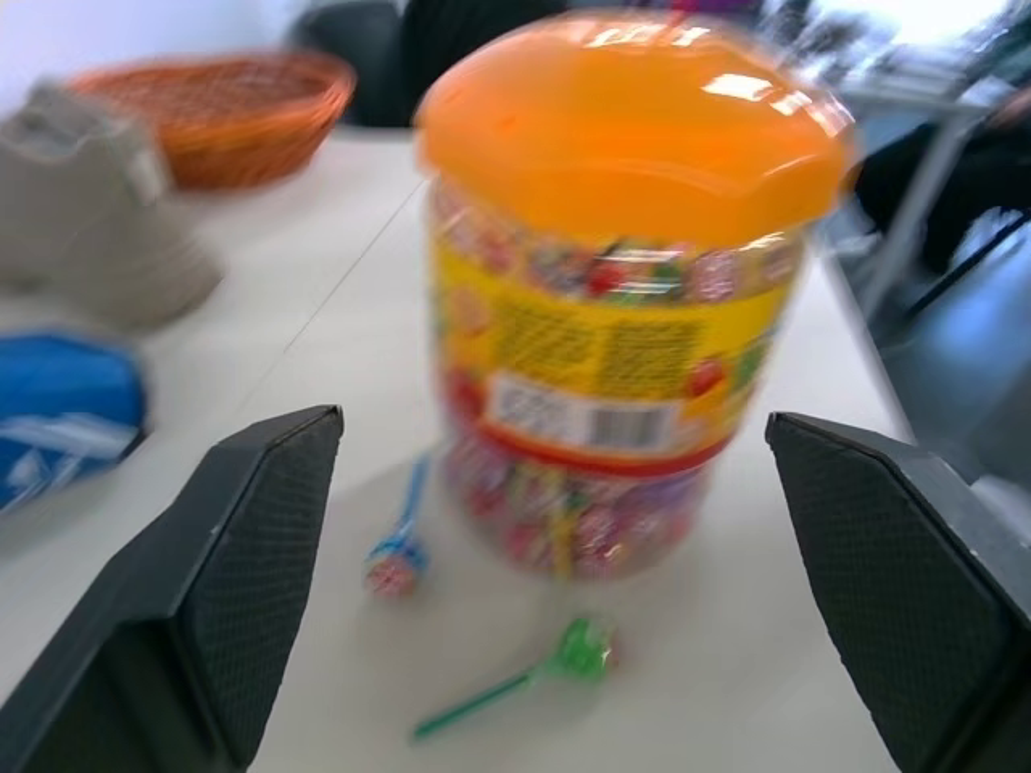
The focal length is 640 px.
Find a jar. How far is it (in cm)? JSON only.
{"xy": [582, 290], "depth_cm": 16.9}
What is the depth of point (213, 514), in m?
0.065
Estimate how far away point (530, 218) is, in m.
0.163
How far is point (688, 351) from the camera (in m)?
0.180
